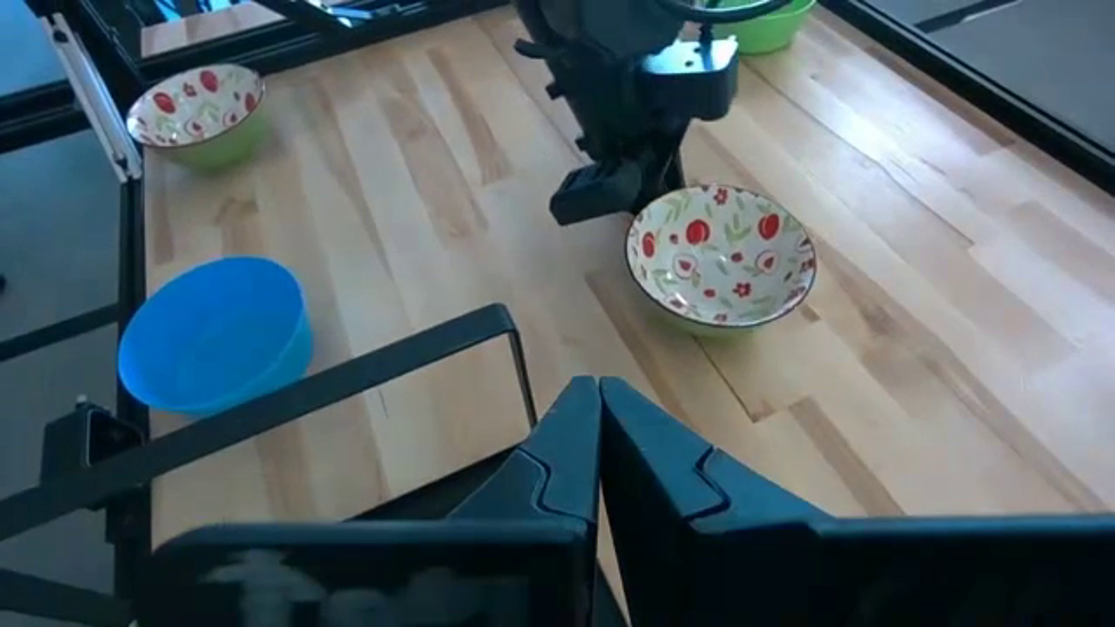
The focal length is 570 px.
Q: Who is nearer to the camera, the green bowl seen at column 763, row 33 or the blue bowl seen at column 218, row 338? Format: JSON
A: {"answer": "blue bowl"}
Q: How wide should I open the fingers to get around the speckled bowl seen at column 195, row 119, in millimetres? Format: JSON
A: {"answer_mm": 122}
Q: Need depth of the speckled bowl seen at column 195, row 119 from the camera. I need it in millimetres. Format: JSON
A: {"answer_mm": 542}
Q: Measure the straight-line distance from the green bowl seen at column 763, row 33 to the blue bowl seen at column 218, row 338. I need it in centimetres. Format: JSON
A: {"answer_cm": 56.1}
